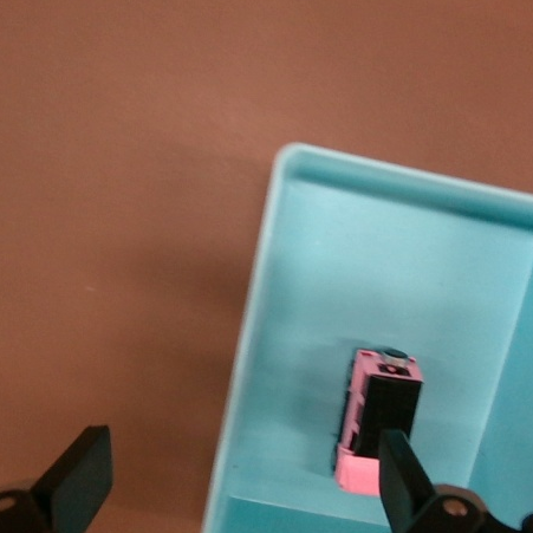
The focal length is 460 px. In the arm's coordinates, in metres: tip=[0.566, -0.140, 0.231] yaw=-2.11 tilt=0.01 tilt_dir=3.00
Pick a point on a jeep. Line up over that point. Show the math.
Jeep: at (376, 420)
Spot straight below the gripper: (263, 310)
Error right in the image ≈ 0.085 m
Error up in the image ≈ -0.075 m
Image right, in the arm's axes = (cos(yaw), sin(yaw)) = (cos(-2.11), sin(-2.11)) = (-0.513, -0.858)
Image up, in the arm's axes = (-sin(yaw), cos(yaw)) = (0.858, -0.513)
Move = error right × image right + error up × image up = 0.085 × (-0.513, -0.858) + (-0.075) × (0.858, -0.513) = (-0.108, -0.034) m
Goal = tip + move = (0.566, -0.140) + (-0.108, -0.034) = (0.458, -0.174) m
Length of the move = √((-0.108)² + (-0.034)²) = 0.113 m
Lined up to begin with (within 0.02 m)? 0.113 ≥ 0.02, so no
